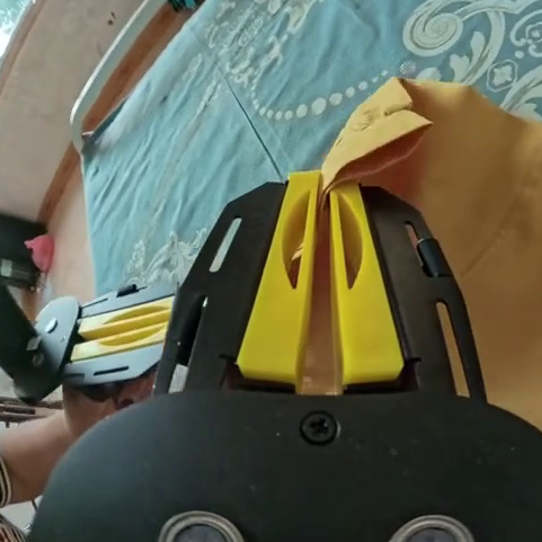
**What's the depth of the spot at pixel <512, 79> in this frame (mm)?**
176 millimeters

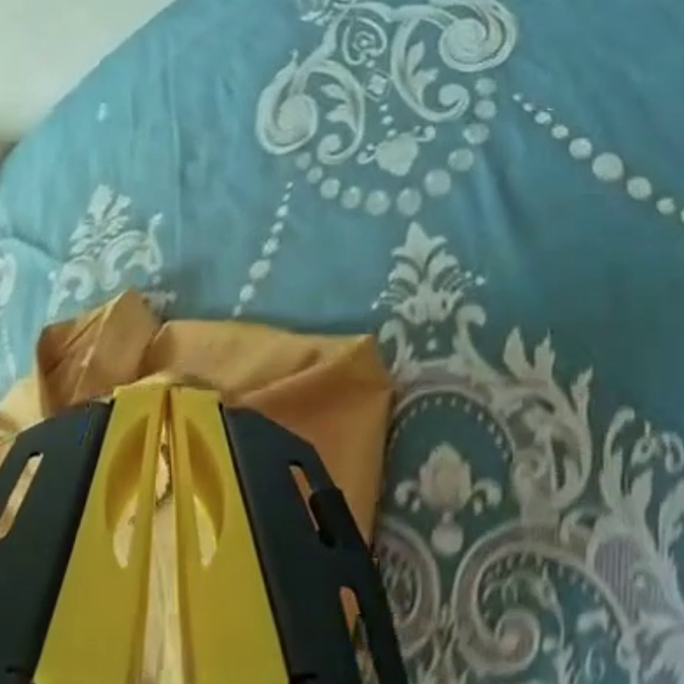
**What's the depth of the spot at pixel <352, 146> in this frame (mm)?**
413 millimeters

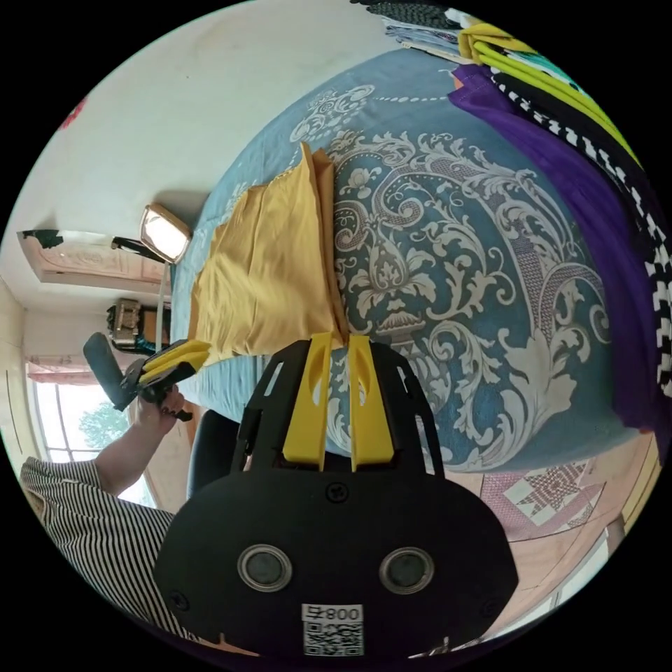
**What's the depth of the spot at pixel <402, 203> in this frame (mm)?**
182 millimeters

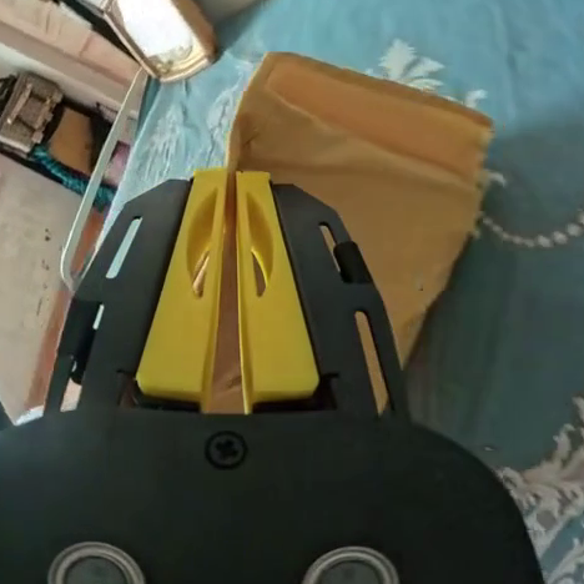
**What's the depth of the spot at pixel <515, 121> in this frame (mm)?**
315 millimeters

